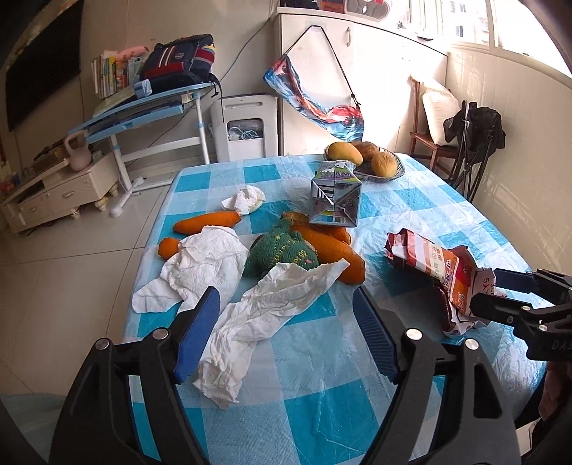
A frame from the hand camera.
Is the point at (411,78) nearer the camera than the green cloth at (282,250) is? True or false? False
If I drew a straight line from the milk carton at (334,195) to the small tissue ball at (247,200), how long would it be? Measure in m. Approx. 0.117 metres
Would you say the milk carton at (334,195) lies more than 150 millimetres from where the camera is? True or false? True
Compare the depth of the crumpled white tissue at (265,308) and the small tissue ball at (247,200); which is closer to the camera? The crumpled white tissue
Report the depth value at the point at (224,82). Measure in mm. Approx. 1076 millimetres
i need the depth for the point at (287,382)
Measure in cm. Approx. 12.2 centimetres
